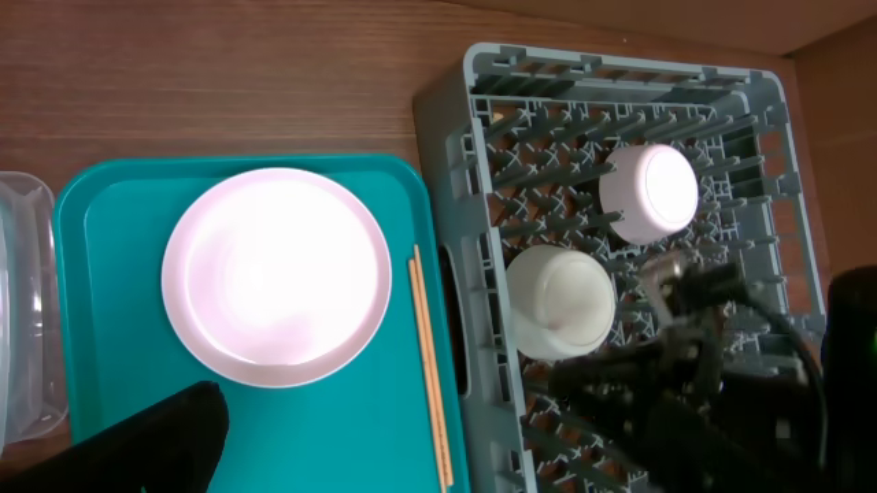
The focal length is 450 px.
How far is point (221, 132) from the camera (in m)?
0.392
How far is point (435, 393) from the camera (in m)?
0.439
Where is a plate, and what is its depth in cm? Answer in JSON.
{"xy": [278, 278], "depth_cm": 39.1}
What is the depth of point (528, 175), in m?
0.487
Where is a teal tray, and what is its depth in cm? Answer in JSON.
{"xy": [333, 436], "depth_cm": 39.9}
